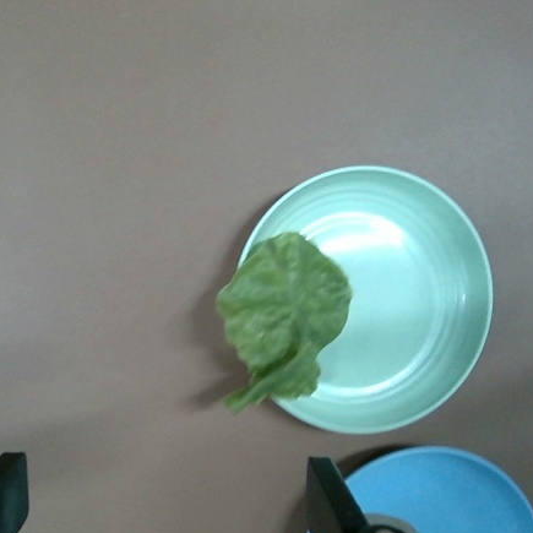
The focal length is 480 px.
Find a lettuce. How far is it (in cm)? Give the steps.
Pixel: (283, 314)
Endpoints: (278, 234), (293, 398)
Size in pixels = √((293 − 278)² + (398 − 234)²) = 165 px
Physical size ≈ 11.7 cm
Distance from the camera = focal length × physical size / size in pixels = 480 × 11.7 / 165 = 34.0 cm
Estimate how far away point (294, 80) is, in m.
0.363
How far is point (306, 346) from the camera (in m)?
0.331
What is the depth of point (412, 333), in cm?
37.5
